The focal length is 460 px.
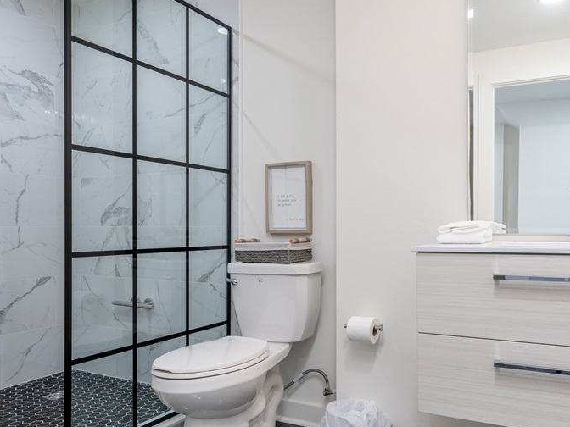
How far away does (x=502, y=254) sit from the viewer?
1347 millimetres

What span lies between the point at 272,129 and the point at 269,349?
1.12 meters

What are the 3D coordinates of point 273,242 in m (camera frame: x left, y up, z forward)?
(0.04, -0.14, 2.16)

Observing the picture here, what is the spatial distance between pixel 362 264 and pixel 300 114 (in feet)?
2.81

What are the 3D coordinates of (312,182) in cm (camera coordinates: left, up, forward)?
(-15, 15, 231)

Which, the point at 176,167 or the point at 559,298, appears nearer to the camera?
the point at 559,298

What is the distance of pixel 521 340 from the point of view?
1.30m

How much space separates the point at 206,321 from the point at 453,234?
1362 millimetres

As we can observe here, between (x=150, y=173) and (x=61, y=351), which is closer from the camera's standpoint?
(x=150, y=173)

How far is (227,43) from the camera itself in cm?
256

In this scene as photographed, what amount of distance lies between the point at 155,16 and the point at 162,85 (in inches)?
11.8

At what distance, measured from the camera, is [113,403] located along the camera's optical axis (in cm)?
196

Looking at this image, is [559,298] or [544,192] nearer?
[559,298]

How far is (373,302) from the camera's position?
1943 millimetres

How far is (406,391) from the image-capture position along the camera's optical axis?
1.84 metres

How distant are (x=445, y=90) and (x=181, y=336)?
162cm

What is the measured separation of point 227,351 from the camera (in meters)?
1.88

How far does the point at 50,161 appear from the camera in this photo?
3.14 meters

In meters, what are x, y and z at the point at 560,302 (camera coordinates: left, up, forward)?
(-0.80, -0.26, 1.24)

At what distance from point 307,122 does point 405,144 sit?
24.2 inches

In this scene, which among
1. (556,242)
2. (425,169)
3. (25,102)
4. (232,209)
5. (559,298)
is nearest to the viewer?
(559,298)

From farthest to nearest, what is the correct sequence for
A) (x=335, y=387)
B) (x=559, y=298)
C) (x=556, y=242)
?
(x=335, y=387) → (x=556, y=242) → (x=559, y=298)

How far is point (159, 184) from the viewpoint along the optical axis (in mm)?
2160
